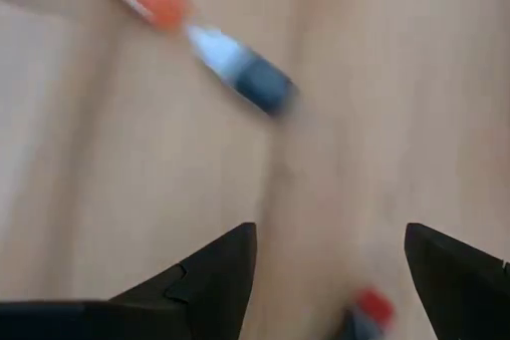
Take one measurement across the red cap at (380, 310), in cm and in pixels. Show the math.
Actual size ≈ 1.8 cm
Opposite edges: (361, 293), (391, 320)
Apparent size = √((391 - 361)² + (320 - 293)²) = 40 px
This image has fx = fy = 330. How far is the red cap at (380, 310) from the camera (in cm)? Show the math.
Distance = focal length · actual size / apparent size = 330 · 1.8 / 40 = 14.8 cm
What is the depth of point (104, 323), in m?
0.038
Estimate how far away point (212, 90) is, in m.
0.140
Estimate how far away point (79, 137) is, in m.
0.126
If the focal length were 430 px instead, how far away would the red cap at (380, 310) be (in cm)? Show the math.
Distance = focal length · actual size / apparent size = 430 · 1.8 / 40 = 19.4 cm
